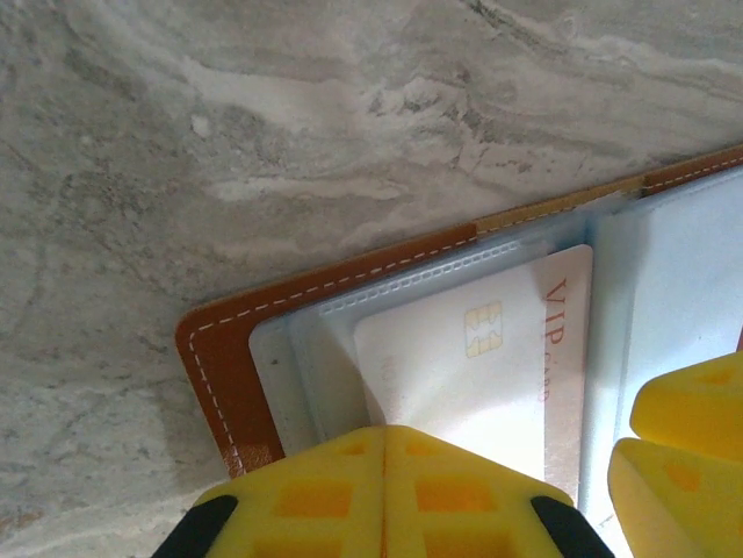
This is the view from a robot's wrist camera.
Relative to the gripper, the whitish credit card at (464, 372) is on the right.
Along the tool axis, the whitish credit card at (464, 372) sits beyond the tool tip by 0.3 inches.
